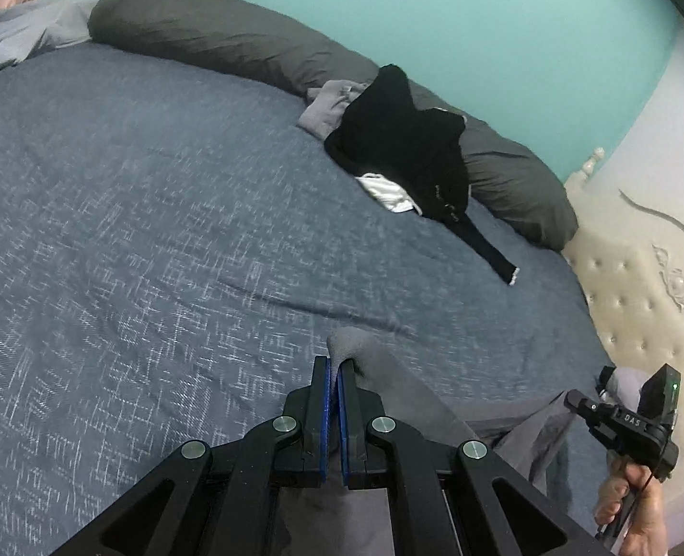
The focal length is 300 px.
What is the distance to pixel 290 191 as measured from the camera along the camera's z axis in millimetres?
352

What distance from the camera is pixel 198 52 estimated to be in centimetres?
48.1

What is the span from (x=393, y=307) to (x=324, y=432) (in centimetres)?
24.3

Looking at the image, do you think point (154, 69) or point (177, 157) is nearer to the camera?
point (177, 157)

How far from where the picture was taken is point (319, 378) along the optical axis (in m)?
0.103

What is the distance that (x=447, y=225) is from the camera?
57.9 cm

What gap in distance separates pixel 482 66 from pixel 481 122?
0.235 m

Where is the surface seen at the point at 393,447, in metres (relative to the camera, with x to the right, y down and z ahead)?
(0.014, 0.043, 0.067)

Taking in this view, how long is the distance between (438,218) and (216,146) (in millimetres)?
427

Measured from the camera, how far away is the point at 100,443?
10.2 centimetres

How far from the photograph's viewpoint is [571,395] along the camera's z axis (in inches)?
9.81

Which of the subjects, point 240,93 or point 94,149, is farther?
point 240,93

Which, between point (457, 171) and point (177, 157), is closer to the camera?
point (177, 157)

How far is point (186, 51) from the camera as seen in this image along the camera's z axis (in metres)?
0.472

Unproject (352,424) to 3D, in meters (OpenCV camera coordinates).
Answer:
(0.003, 0.042, 0.078)

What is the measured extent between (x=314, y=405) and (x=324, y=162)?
1.454 feet

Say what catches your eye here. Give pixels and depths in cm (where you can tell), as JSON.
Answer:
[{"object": "blue bedspread", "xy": [138, 227], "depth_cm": 20.3}, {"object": "long grey pillow", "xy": [234, 40], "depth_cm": 48.7}, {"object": "grey garment", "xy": [406, 391]}]

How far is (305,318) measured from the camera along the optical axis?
0.787 ft
